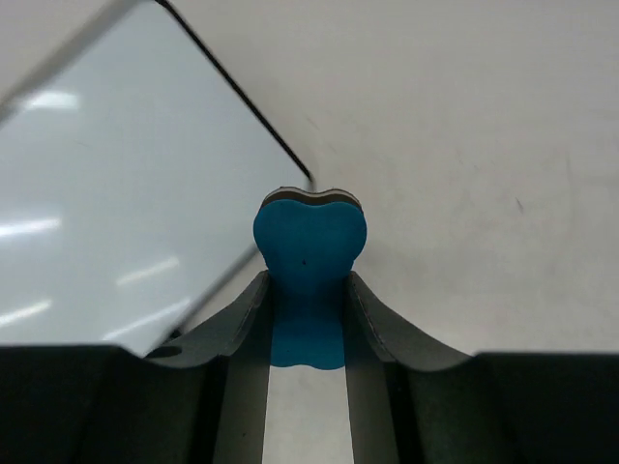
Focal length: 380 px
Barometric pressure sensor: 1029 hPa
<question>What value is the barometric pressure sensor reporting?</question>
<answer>The barometric pressure sensor reports 1029 hPa.</answer>
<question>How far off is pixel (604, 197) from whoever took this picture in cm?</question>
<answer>37.3 cm</answer>
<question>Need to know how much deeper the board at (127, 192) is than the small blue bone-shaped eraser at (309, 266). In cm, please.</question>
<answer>16.5 cm</answer>
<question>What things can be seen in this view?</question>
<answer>A blue bone-shaped object, a glossy white board, black gripper fingers and a pale surface</answer>
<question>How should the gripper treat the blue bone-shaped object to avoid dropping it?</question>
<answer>Keep a firm, steady grip on its narrow middle</answer>
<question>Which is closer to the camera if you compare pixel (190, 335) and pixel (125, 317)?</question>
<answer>pixel (190, 335)</answer>
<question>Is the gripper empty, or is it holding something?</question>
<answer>Holding something</answer>
